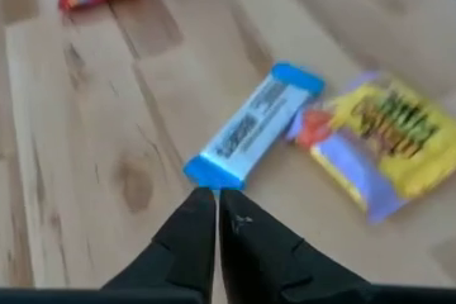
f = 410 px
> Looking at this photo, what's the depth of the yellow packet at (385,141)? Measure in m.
~0.206 m
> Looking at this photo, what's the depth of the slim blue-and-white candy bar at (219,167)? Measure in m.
~0.220 m
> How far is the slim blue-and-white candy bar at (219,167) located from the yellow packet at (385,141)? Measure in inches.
~3.3 in
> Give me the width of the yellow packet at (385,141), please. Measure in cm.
~6.5 cm
